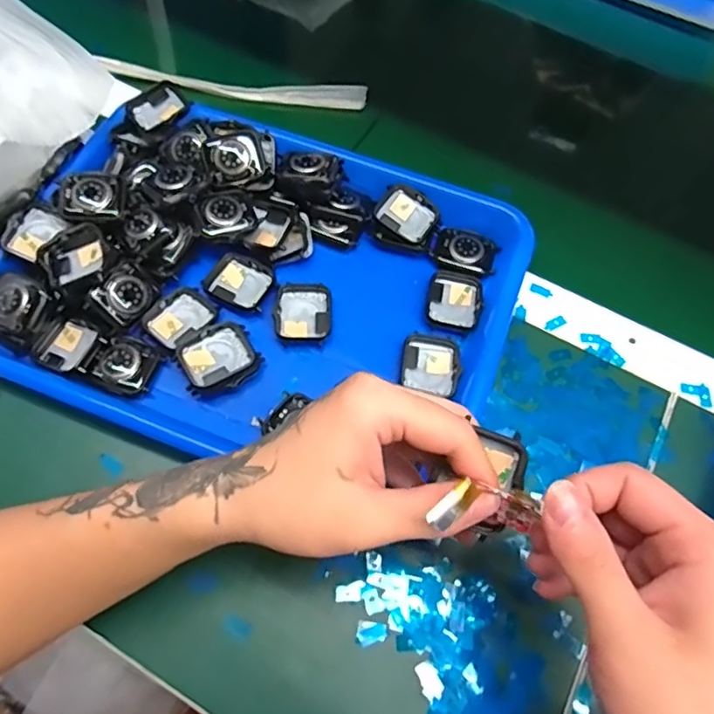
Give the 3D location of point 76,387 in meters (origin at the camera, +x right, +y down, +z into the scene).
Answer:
(-0.173, 0.019, 0.340)

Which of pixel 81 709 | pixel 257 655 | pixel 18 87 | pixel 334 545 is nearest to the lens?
pixel 334 545

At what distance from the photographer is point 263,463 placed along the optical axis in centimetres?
23.4

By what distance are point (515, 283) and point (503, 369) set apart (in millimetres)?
60

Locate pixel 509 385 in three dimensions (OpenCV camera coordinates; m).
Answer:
(0.101, 0.019, 0.367)

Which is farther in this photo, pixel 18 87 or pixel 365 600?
pixel 18 87

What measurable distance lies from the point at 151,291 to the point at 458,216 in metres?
0.223

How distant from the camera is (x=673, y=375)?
37.5 centimetres

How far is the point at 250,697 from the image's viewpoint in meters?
0.289

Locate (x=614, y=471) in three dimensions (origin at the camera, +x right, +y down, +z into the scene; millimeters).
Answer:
(105, 47, 225)

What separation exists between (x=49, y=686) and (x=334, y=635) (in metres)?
0.734

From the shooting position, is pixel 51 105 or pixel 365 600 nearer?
pixel 365 600

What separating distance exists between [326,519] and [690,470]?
0.847 feet

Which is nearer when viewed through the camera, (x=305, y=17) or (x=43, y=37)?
(x=43, y=37)

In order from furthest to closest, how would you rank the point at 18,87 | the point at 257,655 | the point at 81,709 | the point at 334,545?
1. the point at 81,709
2. the point at 18,87
3. the point at 257,655
4. the point at 334,545

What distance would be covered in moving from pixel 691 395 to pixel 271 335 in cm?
28.4

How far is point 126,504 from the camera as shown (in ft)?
0.804

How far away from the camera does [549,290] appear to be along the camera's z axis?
404 mm

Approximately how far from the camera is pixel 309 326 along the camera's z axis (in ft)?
1.229

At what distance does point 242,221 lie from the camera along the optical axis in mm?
382

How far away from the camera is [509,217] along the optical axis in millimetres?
398

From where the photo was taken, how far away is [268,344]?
365 millimetres

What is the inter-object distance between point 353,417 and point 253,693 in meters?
0.175
